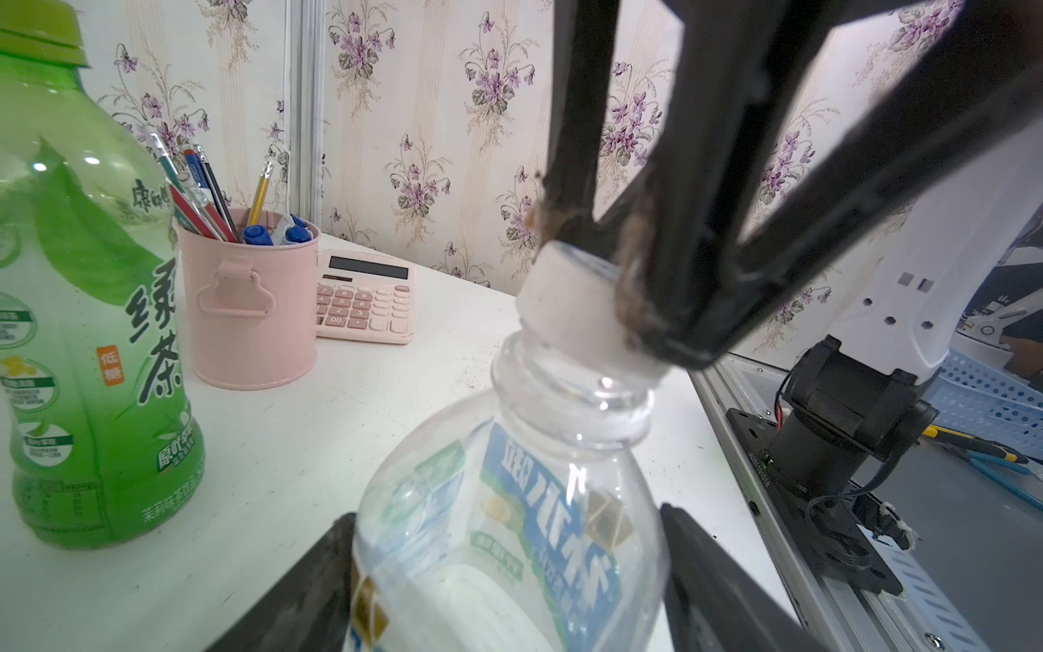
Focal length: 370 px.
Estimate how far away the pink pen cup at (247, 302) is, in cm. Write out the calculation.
Actual size ≈ 11.1 cm
Edges: (247, 244), (248, 389)
Apparent size = sqrt((248 - 247)^2 + (389 - 244)^2) = 145 px
Depth = focal length * actual size / apparent size = 370 * 11.1 / 145 = 28.3 cm
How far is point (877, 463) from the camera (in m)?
0.343
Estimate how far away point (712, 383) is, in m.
0.534
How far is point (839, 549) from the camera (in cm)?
29.9
